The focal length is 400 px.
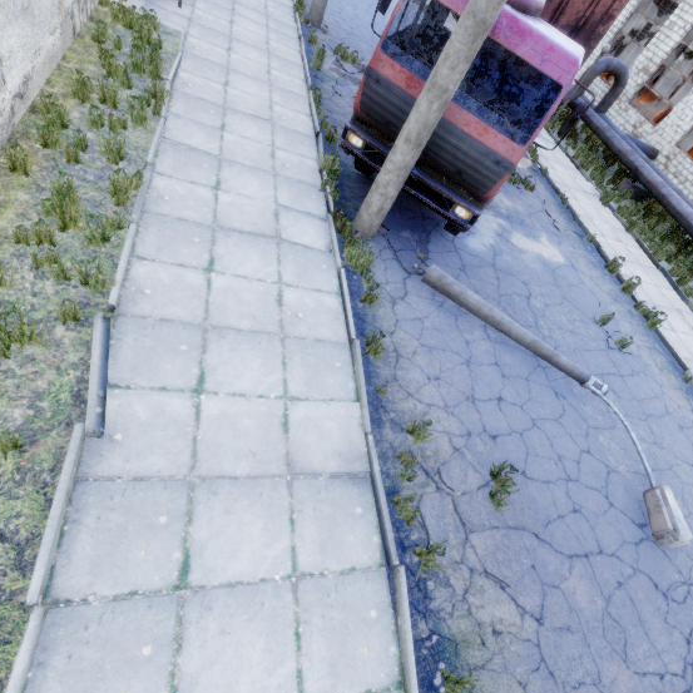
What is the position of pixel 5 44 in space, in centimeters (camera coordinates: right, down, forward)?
(-450, -399, 562)

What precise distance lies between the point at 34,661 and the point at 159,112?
8.08 meters

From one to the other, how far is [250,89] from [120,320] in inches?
295

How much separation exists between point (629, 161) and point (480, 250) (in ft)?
42.8

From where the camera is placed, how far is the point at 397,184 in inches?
271

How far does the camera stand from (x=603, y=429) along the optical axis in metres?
7.00

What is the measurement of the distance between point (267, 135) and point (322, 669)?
9.12 meters

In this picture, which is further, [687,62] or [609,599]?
[687,62]

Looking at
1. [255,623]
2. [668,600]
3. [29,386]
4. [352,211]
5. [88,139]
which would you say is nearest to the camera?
[255,623]

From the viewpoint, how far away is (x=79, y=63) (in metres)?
7.72

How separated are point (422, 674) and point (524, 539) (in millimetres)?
2116

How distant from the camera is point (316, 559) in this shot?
13.2 feet

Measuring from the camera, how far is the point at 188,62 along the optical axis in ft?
30.7

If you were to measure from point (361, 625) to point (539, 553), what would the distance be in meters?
2.63

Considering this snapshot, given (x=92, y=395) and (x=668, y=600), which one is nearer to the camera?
(x=92, y=395)

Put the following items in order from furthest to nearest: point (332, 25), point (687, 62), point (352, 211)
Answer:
1. point (687, 62)
2. point (332, 25)
3. point (352, 211)

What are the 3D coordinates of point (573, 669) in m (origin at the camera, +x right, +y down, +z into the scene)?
(2.52, 3.60, 4.24)

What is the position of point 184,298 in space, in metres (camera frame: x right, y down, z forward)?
(-2.11, -0.62, 5.38)

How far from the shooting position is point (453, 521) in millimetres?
4813

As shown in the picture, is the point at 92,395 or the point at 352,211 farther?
the point at 352,211

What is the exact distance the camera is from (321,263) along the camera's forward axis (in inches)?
269

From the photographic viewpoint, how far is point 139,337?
4803mm

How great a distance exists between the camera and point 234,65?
10145 mm
